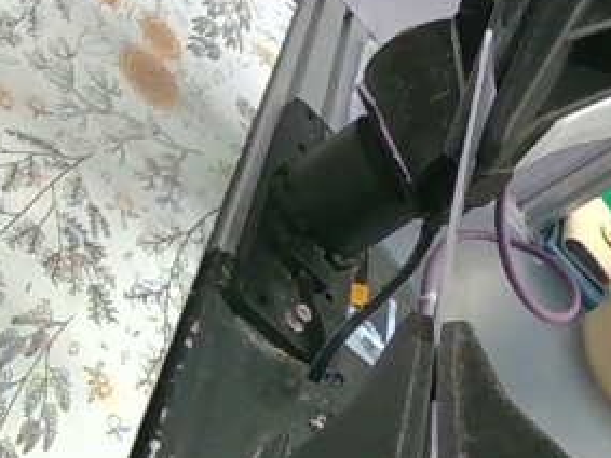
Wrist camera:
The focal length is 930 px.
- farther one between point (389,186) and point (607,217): point (607,217)
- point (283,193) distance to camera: 50.5 cm
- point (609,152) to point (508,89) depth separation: 53.0 cm
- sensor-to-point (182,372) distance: 39.4 cm
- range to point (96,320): 37.6 cm
